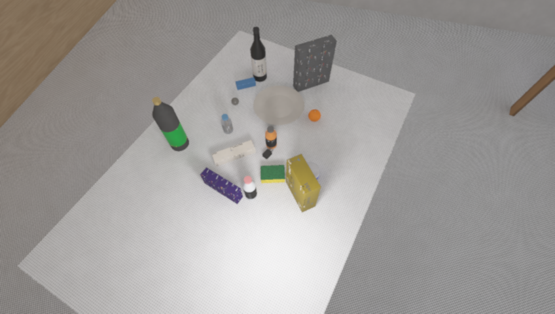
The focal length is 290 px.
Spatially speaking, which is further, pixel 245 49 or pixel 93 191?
pixel 245 49

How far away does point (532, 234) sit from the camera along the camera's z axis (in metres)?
2.094

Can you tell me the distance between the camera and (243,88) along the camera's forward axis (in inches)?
61.63

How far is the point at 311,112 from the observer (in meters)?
1.417

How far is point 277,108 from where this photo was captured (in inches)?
58.71

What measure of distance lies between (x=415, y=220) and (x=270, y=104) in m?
1.437

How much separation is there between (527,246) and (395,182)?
37.84 inches

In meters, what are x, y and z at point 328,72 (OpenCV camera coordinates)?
(0.268, -0.438, 1.526)

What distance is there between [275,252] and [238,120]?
0.672 m

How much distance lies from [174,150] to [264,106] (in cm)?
49.1

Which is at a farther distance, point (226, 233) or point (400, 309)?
point (400, 309)

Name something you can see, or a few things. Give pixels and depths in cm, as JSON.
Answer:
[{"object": "bottle", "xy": [226, 124], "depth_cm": 135.6}, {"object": "box", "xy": [313, 62], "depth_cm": 141.5}, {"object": "block", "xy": [245, 83], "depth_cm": 154.2}]

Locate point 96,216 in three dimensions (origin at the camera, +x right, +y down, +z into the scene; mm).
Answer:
(-753, 249, 1218)

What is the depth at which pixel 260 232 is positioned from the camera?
1178mm

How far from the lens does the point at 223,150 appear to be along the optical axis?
4.373 feet

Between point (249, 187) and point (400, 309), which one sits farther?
point (400, 309)

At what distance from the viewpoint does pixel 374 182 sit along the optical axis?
1284 mm

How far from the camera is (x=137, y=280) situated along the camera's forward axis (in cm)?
109.1
